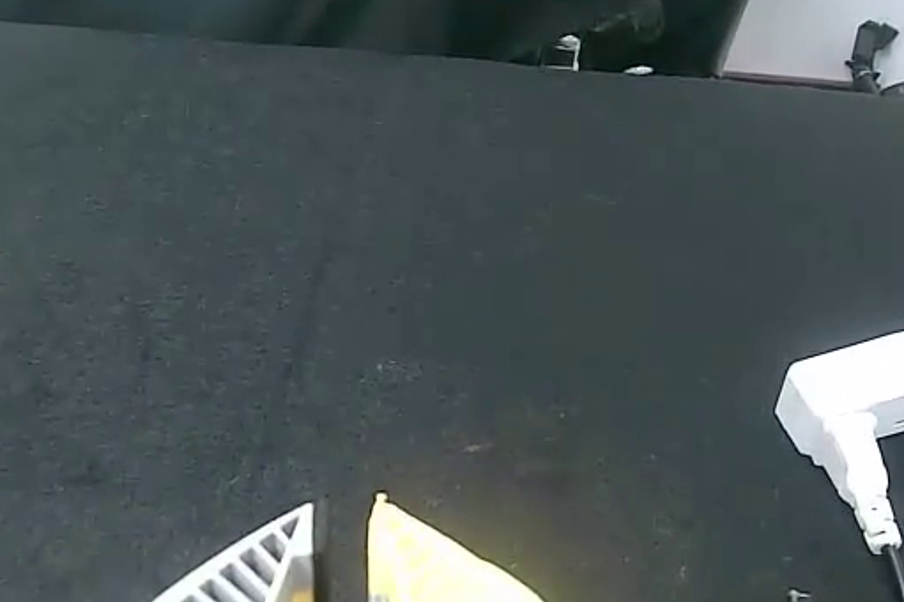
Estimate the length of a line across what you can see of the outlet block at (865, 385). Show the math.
Actual size ≈ 2.9 cm
Opposite edges: (854, 346), (881, 436)
Apparent size = √((881 − 854)² + (436 − 346)²) = 94 px
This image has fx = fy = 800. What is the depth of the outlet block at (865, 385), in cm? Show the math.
Distance from the camera = focal length × actual size ÷ apparent size = 800 × 2.9 ÷ 94 = 24.7 cm
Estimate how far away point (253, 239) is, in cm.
31.6
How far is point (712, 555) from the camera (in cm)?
23.1
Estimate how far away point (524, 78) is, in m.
0.391
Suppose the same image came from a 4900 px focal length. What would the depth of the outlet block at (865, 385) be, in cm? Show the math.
Distance from the camera = focal length × actual size ÷ apparent size = 4900 × 2.9 ÷ 94 = 151.2 cm
